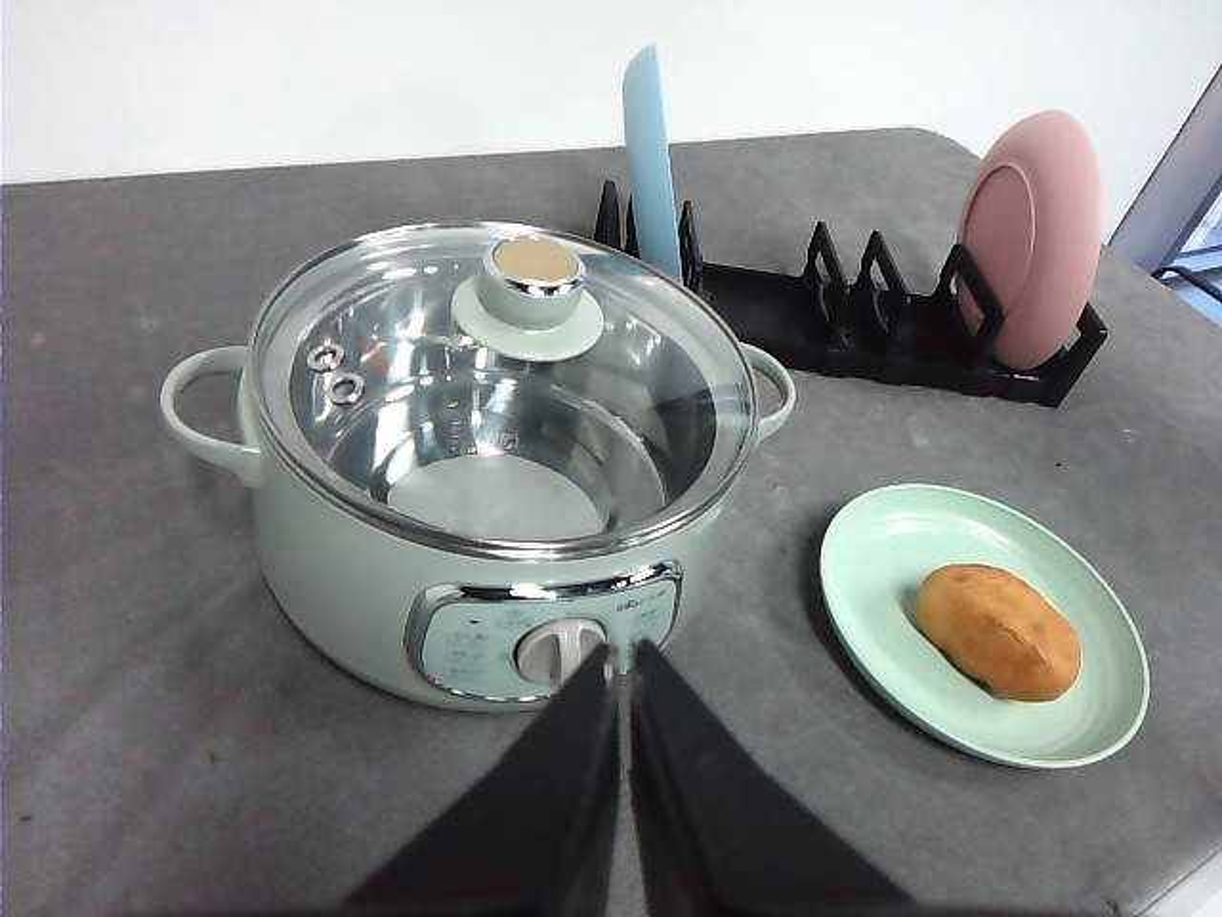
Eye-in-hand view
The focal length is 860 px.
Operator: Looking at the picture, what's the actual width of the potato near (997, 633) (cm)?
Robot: 6.4 cm.
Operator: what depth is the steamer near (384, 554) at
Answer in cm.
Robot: 34.3 cm.
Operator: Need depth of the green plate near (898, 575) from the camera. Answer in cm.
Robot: 56.8 cm.
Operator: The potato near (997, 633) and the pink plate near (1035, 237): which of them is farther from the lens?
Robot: The pink plate.
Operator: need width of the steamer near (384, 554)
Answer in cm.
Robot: 27.2 cm.
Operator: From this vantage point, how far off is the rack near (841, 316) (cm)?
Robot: 68.9 cm.
